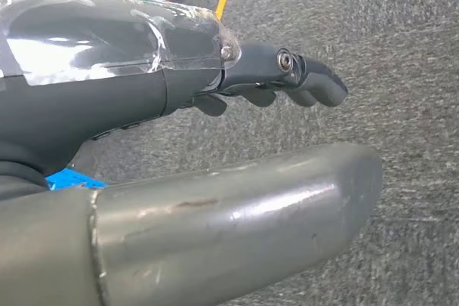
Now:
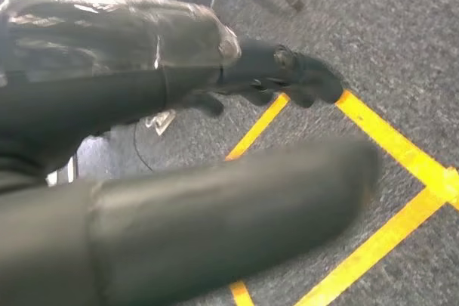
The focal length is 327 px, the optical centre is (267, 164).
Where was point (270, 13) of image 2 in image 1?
out of view
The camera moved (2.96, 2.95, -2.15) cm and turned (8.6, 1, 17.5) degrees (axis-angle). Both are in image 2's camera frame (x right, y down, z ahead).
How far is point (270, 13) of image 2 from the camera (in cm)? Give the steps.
In image 1: out of view, so can't triangulate
Depth ≈ 73.4 cm
